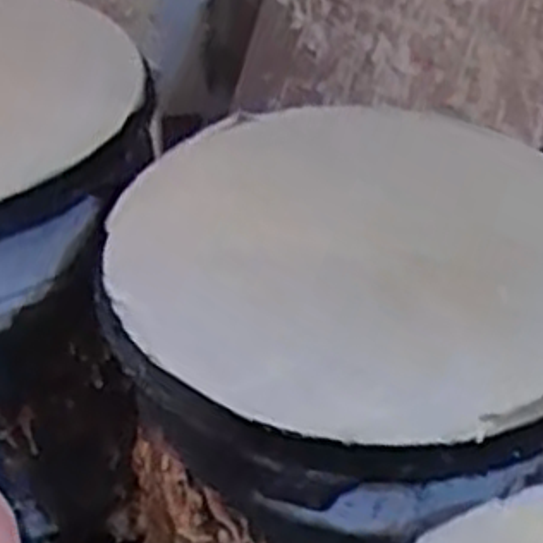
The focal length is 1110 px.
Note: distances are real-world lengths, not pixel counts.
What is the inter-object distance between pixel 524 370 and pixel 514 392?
2.3 cm

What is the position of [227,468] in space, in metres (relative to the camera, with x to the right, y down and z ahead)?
(-0.029, 0.130, 0.732)

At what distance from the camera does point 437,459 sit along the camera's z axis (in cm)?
68.3

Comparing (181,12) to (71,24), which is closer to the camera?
(71,24)

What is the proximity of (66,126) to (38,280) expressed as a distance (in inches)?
5.88

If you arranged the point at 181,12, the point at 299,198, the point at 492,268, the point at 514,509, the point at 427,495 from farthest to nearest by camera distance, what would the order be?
the point at 181,12 → the point at 299,198 → the point at 492,268 → the point at 427,495 → the point at 514,509

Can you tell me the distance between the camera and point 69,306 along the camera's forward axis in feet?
3.346

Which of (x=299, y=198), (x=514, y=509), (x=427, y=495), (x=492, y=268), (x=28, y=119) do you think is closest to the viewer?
(x=514, y=509)

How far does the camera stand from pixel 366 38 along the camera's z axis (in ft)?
5.060

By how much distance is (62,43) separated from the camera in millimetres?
1085

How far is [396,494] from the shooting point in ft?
2.347

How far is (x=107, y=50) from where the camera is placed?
105.0 centimetres

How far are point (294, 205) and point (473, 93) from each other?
670 millimetres

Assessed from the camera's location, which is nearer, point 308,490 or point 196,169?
point 308,490

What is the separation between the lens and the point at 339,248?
819mm

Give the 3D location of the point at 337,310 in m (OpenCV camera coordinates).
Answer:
(0.046, 0.027, 0.760)

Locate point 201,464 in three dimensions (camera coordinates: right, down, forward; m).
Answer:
(-0.047, 0.133, 0.764)

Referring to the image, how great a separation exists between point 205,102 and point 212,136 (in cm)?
132.8

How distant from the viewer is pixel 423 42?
1.497 m

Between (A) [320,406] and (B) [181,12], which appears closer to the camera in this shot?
(A) [320,406]

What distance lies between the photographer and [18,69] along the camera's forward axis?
3.524 ft

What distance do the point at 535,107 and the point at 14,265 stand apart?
750 mm

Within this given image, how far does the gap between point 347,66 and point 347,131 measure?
2.045 ft
